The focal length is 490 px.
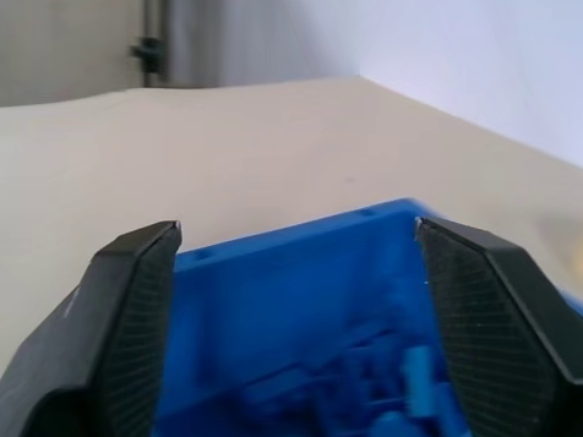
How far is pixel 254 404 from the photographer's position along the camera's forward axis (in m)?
0.227

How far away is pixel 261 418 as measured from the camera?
221 mm

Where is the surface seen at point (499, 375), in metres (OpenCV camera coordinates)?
(0.030, 0.022, 0.070)

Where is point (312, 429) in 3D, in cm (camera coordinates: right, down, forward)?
(0.9, 9.4, 21.8)

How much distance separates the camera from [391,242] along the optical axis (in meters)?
0.260

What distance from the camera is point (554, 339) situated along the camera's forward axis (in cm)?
6.2

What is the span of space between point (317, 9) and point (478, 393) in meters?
0.929

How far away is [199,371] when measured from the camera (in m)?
0.215

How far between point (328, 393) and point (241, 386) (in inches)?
1.66

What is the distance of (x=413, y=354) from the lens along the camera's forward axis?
249 mm

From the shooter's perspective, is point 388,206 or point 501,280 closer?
point 501,280

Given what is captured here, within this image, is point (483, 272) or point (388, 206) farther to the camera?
point (388, 206)

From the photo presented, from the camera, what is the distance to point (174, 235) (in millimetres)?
96

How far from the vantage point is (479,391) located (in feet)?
0.250

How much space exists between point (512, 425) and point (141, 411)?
2.07 inches

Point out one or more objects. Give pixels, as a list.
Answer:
- blue bin (294,287)

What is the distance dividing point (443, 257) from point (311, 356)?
172 millimetres

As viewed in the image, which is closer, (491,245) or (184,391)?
(491,245)
